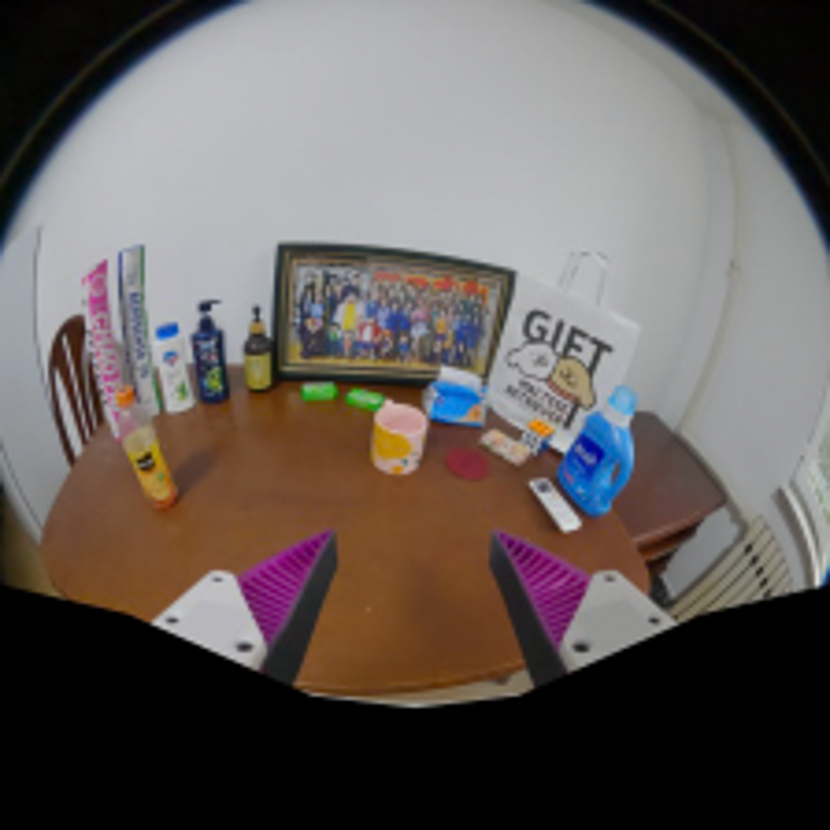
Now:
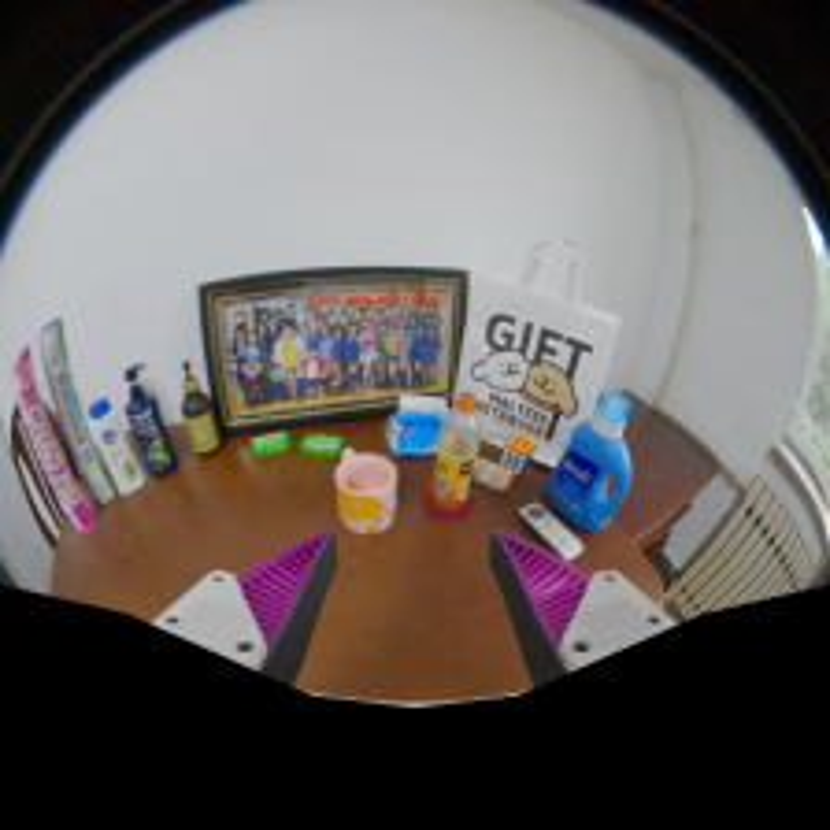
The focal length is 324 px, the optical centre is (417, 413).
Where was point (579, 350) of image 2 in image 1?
[601, 349]
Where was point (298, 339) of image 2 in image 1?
[359, 305]
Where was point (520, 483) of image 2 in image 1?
[534, 462]
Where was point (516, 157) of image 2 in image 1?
[571, 176]
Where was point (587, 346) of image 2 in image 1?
[608, 346]
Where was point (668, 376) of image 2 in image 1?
[692, 404]
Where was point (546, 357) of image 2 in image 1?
[572, 353]
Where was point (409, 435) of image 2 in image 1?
[443, 402]
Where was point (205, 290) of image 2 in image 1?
[283, 249]
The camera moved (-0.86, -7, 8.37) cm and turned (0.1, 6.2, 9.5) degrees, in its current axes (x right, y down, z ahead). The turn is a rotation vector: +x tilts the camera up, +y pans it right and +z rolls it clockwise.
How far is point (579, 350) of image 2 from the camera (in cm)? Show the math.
Match in image 1: (601, 349)
Lens distortion: too large to triangulate
Estimated depth ≈ 54.1 cm
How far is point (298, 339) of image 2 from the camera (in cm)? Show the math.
Match in image 1: (359, 305)
Lens distortion: small
With the camera's turn undone = (359, 305) rotated by (-0.1, -6.2, -9.5) degrees = (304, 317)
Parallax in y = 317 - 339 = -22 px
Pixels from centre = 317 - 413 = -96 px
Depth = (focal length * move down - pixels from centre * move ahead) / parallax = (324 * (-7) - (-96) * 8.37) / (-22) = (-2268 - (-803.52)) / (-22) = -1464.48 / (-22) = 66.6 cm
